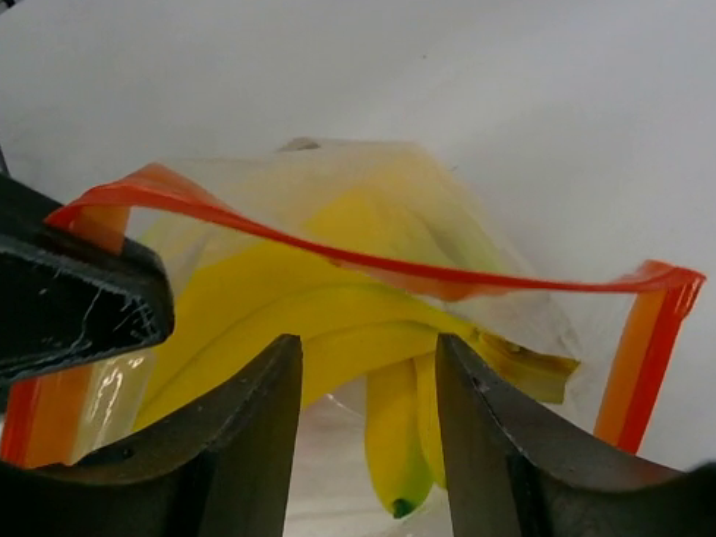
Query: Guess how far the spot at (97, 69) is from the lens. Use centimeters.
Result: 45.0 centimeters
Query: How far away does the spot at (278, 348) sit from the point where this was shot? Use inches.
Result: 5.2 inches
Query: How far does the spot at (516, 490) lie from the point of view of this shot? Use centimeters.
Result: 6.8 centimeters
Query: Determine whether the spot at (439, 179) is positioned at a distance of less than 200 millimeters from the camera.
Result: nope
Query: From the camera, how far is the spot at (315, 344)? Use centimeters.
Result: 25.2 centimeters
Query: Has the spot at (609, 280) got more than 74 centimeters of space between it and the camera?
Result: nope
